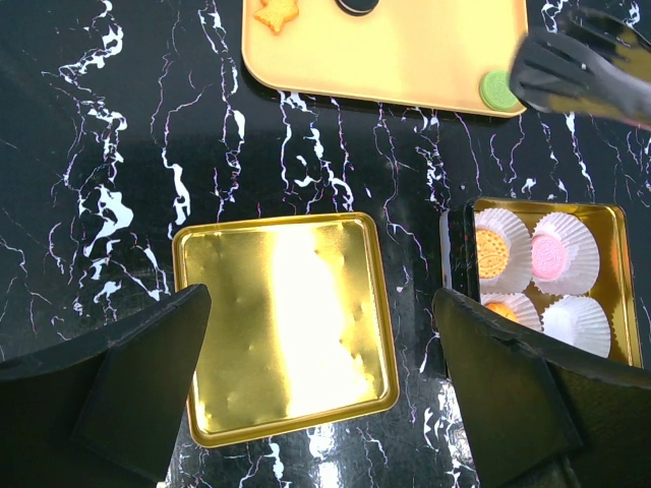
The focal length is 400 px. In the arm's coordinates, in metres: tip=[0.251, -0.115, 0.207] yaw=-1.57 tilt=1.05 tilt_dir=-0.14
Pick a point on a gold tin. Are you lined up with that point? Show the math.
Gold tin: pixel (297, 356)
Going straight down, the gripper lands at: (268, 307)
Error right in the image ≈ 0.027 m
Error up in the image ≈ -0.041 m
Image right, in the arm's axes = (cos(yaw), sin(yaw)) = (cos(-1.57), sin(-1.57)) = (0.001, -1.000)
Image up, in the arm's axes = (-sin(yaw), cos(yaw)) = (1.000, 0.001)
Move = error right × image right + error up × image up = 0.027 × (0.001, -1.000) + (-0.041) × (1.000, 0.001) = (-0.041, -0.027) m
Target = tip + move = (0.251, -0.115) + (-0.041, -0.027) = (0.210, -0.142) m
Distance to move = √((-0.041)² + (-0.027)²) = 0.049 m
Lined up (within 0.02 m)? 0.049 ≥ 0.02, so no
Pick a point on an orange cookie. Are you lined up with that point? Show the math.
Orange cookie: pixel (491, 246)
Going straight down, the gripper lands at: (268, 307)
Error right in the image ≈ 0.211 m
Error up in the image ≈ 0.061 m
Image right, in the arm's axes = (cos(yaw), sin(yaw)) = (cos(-1.57), sin(-1.57)) = (0.001, -1.000)
Image up, in the arm's axes = (-sin(yaw), cos(yaw)) = (1.000, 0.001)
Move = error right × image right + error up × image up = 0.211 × (0.001, -1.000) + 0.061 × (1.000, 0.001) = (0.061, -0.211) m
Target = tip + move = (0.251, -0.115) + (0.061, -0.211) = (0.312, -0.326) m
Distance to move = √(0.061² + (-0.211)²) = 0.220 m
Lined up (within 0.02 m)? 0.220 ≥ 0.02, so no
